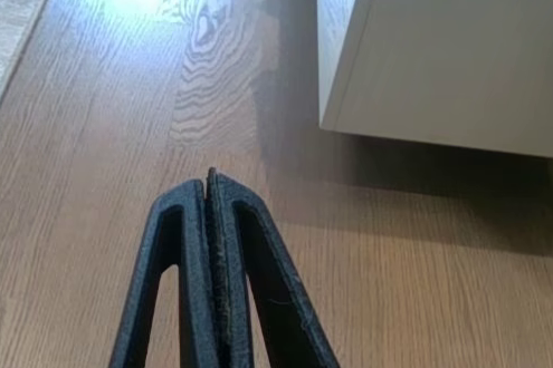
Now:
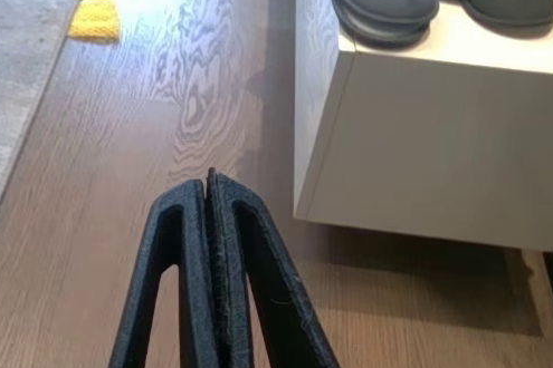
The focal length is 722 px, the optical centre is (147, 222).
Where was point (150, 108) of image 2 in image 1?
[156, 28]
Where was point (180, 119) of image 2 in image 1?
[189, 39]
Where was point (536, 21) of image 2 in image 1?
out of view
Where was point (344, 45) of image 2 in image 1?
out of view
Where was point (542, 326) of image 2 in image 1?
out of view
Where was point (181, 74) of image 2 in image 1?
out of view
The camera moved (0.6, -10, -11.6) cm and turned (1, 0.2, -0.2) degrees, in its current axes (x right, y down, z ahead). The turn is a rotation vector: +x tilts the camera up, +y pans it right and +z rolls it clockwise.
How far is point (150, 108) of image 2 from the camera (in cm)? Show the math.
Same point in image 1: (156, 28)
Lens distortion: small
Corrected for the turn = (156, 28) rotated by (-1, -0.2, 0.2) degrees = (154, 41)
Disparity in y = 41 - 108 = -67 px
Pixels from centre = 41 - 222 = -181 px
Depth = (focal length * move down - pixels from centre * move ahead) / disparity = (722 * (-10) - (-181) * (-11.6)) / (-67) = (-7220 - 2099.6) / (-67) = -9319.6 / (-67) = 139.1 cm
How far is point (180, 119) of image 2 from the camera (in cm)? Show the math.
Same point in image 1: (189, 39)
Lens distortion: small
Corrected for the turn = (189, 39) rotated by (-1, -0.2, 0.2) degrees = (187, 53)
Disparity in y = 53 - 119 = -66 px
Pixels from centre = 53 - 222 = -169 px
Depth = (focal length * move down - pixels from centre * move ahead) / disparity = (722 * (-10) - (-169) * (-11.6)) / (-66) = (-7220 - 1960.4) / (-66) = -9180.4 / (-66) = 139.1 cm
